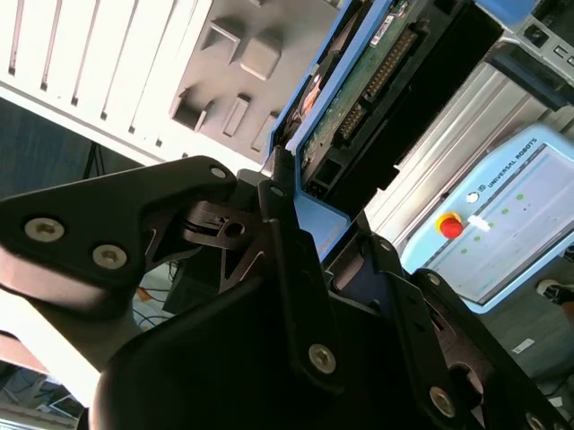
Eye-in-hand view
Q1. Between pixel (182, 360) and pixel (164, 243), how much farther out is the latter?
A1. 4.2 centimetres

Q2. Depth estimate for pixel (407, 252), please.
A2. 54.1 centimetres

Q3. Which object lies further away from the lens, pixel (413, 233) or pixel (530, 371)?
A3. pixel (530, 371)

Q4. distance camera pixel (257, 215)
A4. 10.9 centimetres

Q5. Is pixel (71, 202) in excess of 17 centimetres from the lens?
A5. no

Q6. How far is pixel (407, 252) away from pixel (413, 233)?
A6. 4.1 centimetres

